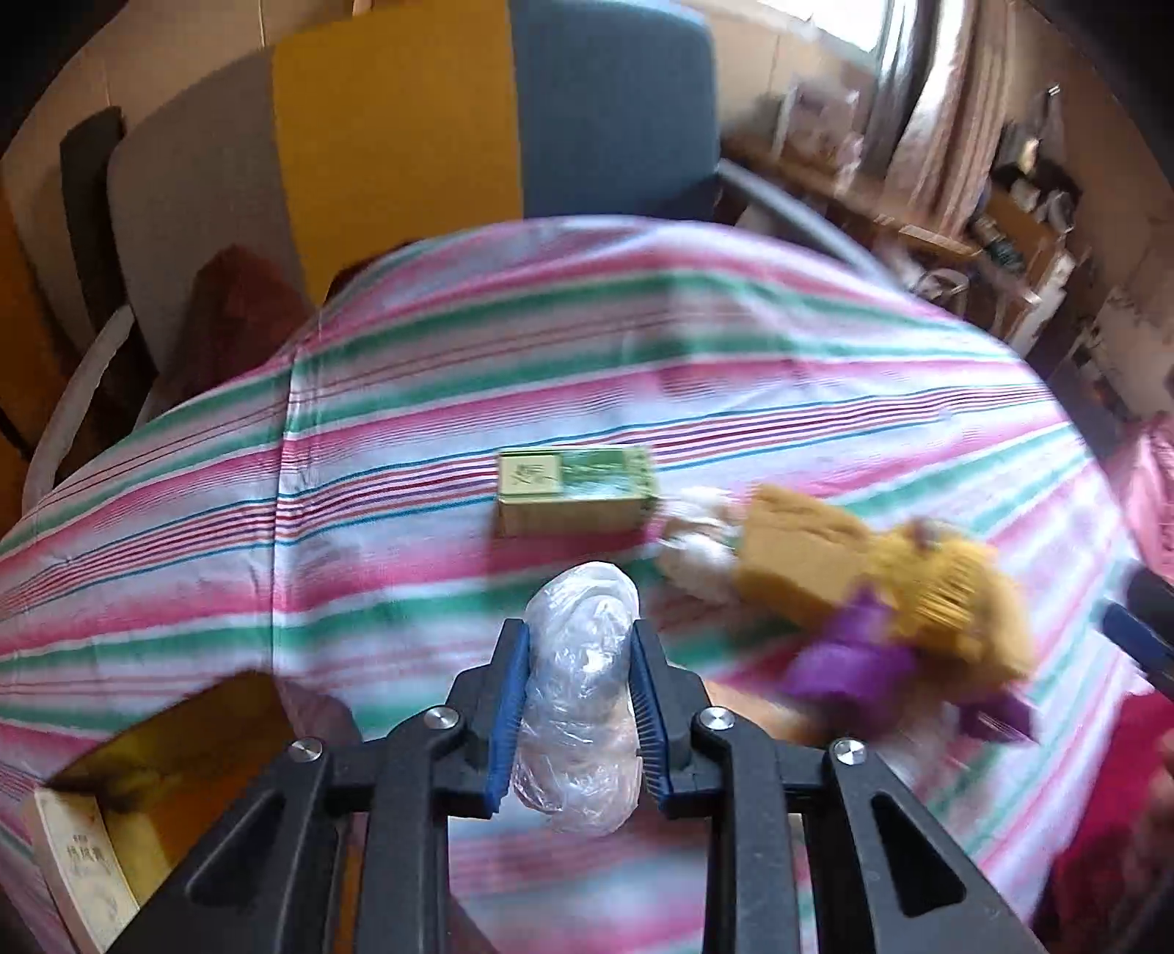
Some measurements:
The longest visible dimension of the green carton at 577,489 is 6.9 cm.
Between the green carton at 577,489 and the striped cloth at 412,456, the one that comes first in depth is the green carton.
The white wad at 698,558 has a depth from the camera of 18.7 cm.
In the depth comparison of the purple packet at 852,665 and the yellow sponge at 797,562, the closer one is the purple packet.
